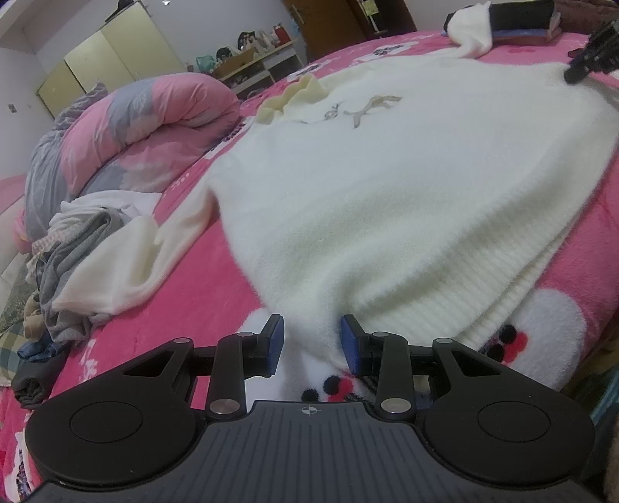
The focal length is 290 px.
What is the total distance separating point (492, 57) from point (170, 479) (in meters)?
0.638

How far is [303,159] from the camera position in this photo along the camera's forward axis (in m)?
0.327

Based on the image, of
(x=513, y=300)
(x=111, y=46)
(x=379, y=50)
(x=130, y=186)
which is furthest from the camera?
(x=111, y=46)

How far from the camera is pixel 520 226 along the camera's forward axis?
0.130 m

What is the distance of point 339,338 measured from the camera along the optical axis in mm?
144

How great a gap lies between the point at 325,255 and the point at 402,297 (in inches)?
2.27

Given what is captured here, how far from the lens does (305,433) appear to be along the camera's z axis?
52 millimetres

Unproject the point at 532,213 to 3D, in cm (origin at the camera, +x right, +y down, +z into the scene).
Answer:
(12.7, -2.4, 12.9)

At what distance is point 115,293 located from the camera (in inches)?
11.41

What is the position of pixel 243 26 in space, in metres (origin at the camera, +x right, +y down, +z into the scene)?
(-0.559, -1.905, 1.813)

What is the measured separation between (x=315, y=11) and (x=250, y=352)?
8.611 ft

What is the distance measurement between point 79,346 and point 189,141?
56.9 cm

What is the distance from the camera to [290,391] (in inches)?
5.62

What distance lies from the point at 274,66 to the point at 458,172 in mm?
2224

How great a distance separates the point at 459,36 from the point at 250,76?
184.7 cm

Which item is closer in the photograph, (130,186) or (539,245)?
(539,245)

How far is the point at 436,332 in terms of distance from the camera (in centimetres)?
12.6

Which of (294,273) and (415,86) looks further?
(415,86)

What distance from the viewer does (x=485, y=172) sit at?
0.561ft

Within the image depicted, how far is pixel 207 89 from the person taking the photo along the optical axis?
621mm

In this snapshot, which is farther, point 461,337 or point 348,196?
point 348,196

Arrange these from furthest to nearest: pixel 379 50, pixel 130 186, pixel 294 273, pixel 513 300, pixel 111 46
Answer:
pixel 111 46 > pixel 379 50 > pixel 130 186 > pixel 294 273 > pixel 513 300

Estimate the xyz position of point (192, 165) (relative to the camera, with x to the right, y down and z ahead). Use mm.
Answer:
(-310, -233, 690)
